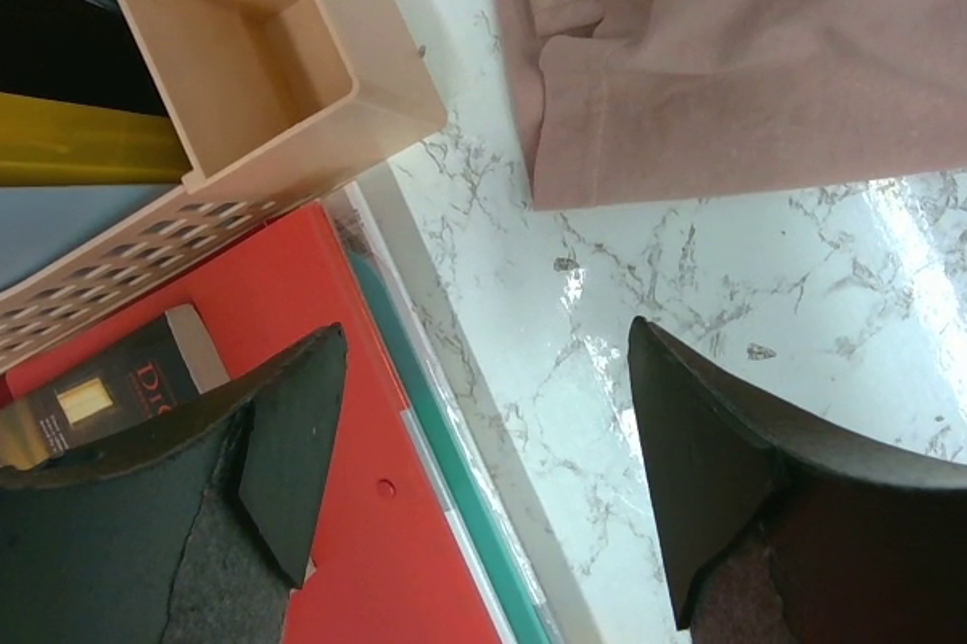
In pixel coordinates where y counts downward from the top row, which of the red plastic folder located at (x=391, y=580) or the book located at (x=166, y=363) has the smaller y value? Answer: the book
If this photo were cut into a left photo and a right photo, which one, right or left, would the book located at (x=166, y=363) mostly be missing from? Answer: right
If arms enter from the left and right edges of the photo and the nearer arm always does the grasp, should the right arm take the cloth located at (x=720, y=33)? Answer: yes
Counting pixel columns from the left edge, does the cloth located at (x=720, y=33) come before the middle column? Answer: no
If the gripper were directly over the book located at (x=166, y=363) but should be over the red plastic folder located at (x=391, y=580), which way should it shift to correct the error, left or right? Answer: right
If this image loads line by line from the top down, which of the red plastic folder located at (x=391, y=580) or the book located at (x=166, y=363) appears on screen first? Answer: the book
